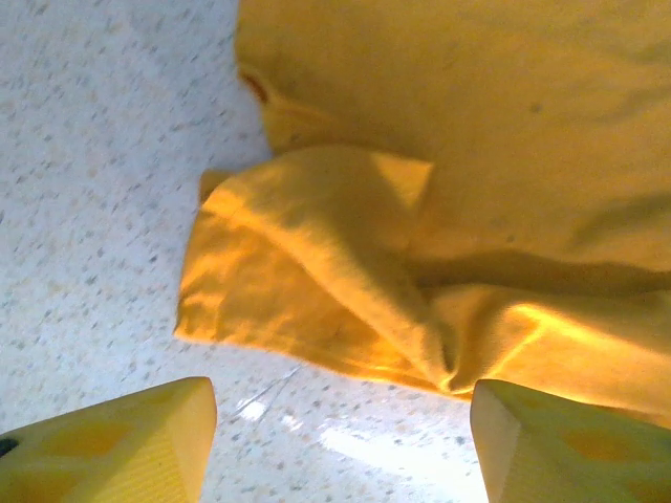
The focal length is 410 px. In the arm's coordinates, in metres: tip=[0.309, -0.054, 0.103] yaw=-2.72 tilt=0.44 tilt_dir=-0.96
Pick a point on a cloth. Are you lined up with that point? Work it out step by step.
Cloth: pixel (455, 220)
Going straight down, the gripper lands at: (360, 319)
Error right in the image ≈ 0.041 m
Error up in the image ≈ 0.044 m
Image right, in the arm's axes = (cos(yaw), sin(yaw)) = (cos(-2.72), sin(-2.72)) = (-0.912, -0.409)
Image up, in the arm's axes = (-sin(yaw), cos(yaw)) = (0.409, -0.912)
Move = error right * image right + error up * image up = 0.041 * (-0.912, -0.409) + 0.044 * (0.409, -0.912) = (-0.019, -0.057) m
New position = tip + move = (0.309, -0.054) + (-0.019, -0.057) = (0.290, -0.111) m
Length of the move = sqrt((-0.019)^2 + (-0.057)^2) = 0.060 m
Lined up (within 0.02 m)? 0.060 >= 0.02, so no
